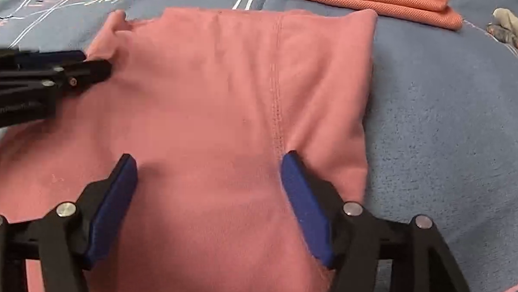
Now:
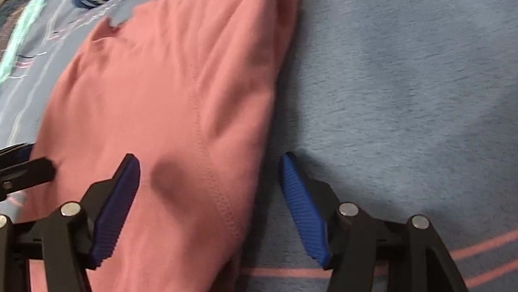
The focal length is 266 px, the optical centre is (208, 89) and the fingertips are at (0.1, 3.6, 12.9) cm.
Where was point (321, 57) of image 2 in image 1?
[393, 135]
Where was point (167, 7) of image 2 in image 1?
[219, 24]
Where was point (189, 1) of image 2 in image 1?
[251, 29]
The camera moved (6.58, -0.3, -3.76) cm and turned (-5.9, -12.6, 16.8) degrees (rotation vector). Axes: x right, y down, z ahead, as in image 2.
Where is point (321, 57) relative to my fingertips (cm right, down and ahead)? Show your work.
Same point in image 1: (393, 135)
Lens distortion: too large to triangulate
Depth by eye ≈ 12.6 cm
Right of the camera ≈ 5.7 cm
Down from the camera ≈ -1.6 cm
Offset = (right, down, depth) − fingertips = (5.7, -1.6, 12.6) − (0.1, 3.6, 12.9) = (5.6, -5.2, -0.3) cm
Would the fingertips close on that exact spot? no
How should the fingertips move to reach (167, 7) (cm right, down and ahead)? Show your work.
Same point in image 1: (219, 24)
Lens distortion: small
With the camera's turn undone = (219, 24) rotated by (5.9, 12.6, -16.8) degrees = (255, -17)
Shift in x = 255 − 167 = 88 px
Pixels from centre = 255 − 208 = 47 px
Depth = (focal length × move right − pixels from centre × move ahead) / shift = (266 × 6.58 − 47 × (-3.76)) / 88 = (1750.28 − (-176.72)) / 88 = 1927 / 88 = 21.9 cm
Right of the camera ≈ -3.5 cm
Down from the camera ≈ -7.0 cm
Offset = (right, down, depth) − fingertips = (-3.5, -7.0, 21.9) − (0.1, 3.6, 12.9) = (-3.6, -10.6, 9.0) cm
Would the fingertips close on that exact spot? no
